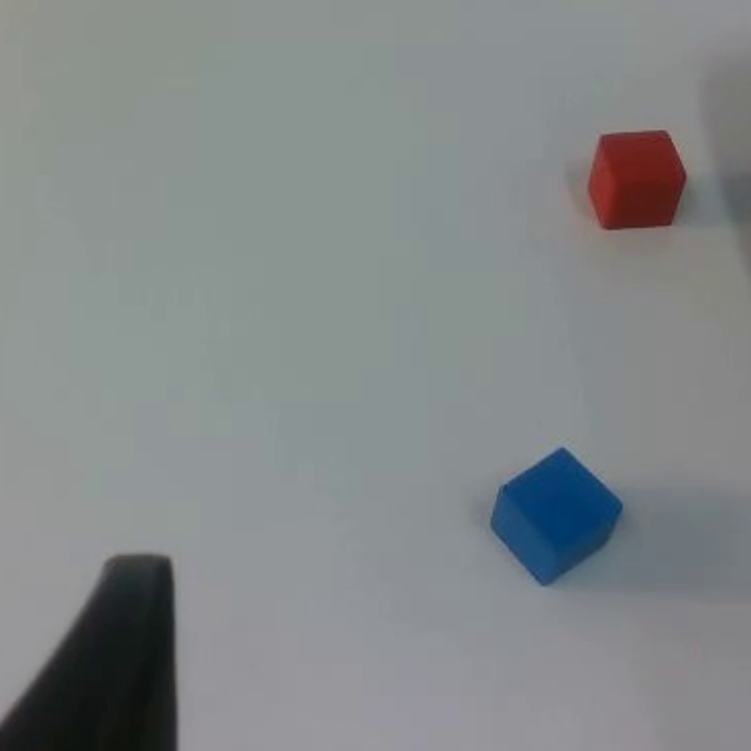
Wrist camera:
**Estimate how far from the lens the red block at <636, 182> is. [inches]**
20.0 inches, roughly.

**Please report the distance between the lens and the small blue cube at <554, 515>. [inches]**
That's 16.3 inches.

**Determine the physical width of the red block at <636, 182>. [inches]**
My estimate is 1.5 inches.

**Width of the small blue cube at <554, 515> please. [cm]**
Around 3.8 centimeters, I'd say.

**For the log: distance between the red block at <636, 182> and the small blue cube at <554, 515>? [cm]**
They're about 16.2 centimeters apart.

